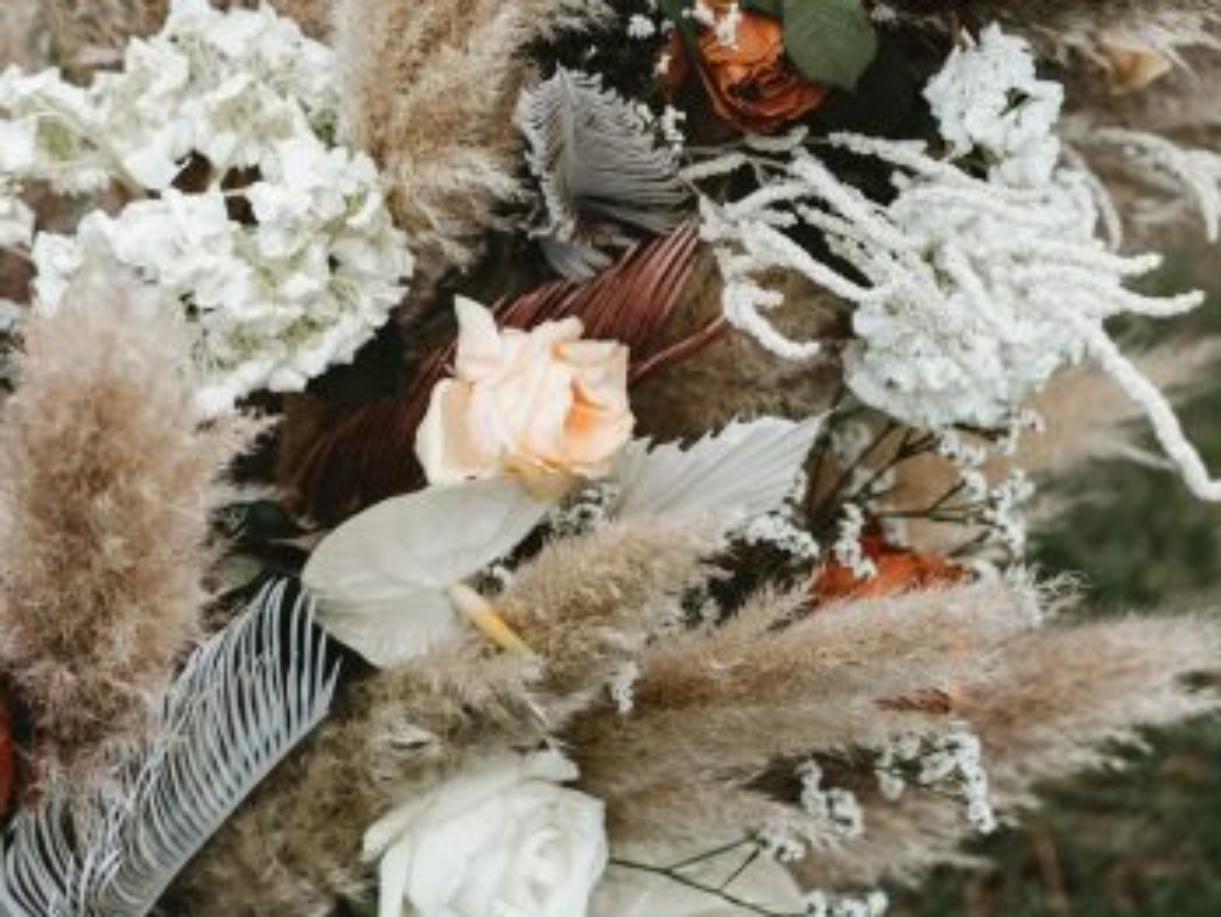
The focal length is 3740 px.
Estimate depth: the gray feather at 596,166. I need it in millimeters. 995 mm
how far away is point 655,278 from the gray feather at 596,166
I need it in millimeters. 34 mm
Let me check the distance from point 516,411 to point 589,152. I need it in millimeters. 76 mm
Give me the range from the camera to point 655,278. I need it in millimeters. 994 mm
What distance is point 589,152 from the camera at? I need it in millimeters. 989 mm
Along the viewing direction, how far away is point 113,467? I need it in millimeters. 892 mm
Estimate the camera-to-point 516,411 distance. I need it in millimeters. 952 mm
